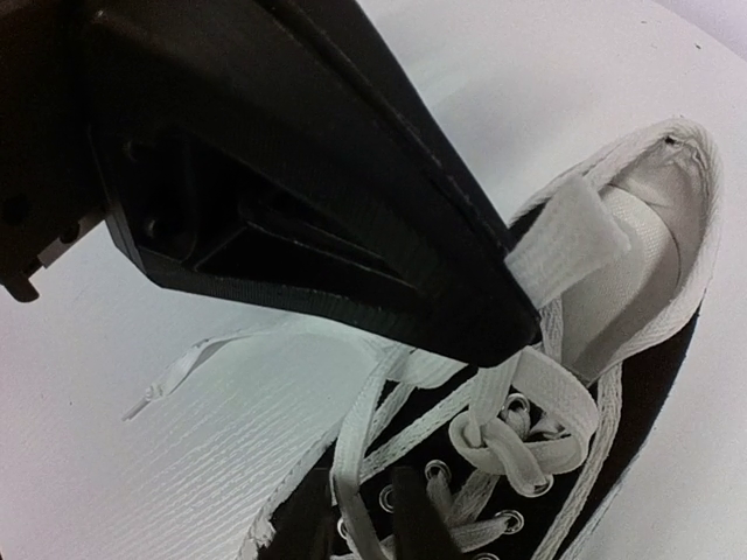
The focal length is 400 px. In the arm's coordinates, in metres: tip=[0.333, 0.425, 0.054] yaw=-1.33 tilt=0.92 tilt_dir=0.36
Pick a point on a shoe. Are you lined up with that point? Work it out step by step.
Shoe: at (522, 446)
Spot straight below the gripper: (368, 483)
Error right in the image: about 0.039 m
Error up in the image: about 0.008 m
Image right, in the arm's axes = (cos(yaw), sin(yaw)) = (cos(-1.33), sin(-1.33)) = (0.238, -0.971)
Image up, in the arm's axes = (-sin(yaw), cos(yaw)) = (0.971, 0.238)
Move = error right * image right + error up * image up = 0.039 * (0.238, -0.971) + 0.008 * (0.971, 0.238) = (0.017, -0.036) m
New position = tip + move = (0.333, 0.425) + (0.017, -0.036) = (0.350, 0.389) m
Distance to move = sqrt(0.017^2 + (-0.036)^2) = 0.040 m
Lined up (within 0.02 m)? 0.040 >= 0.02, so no
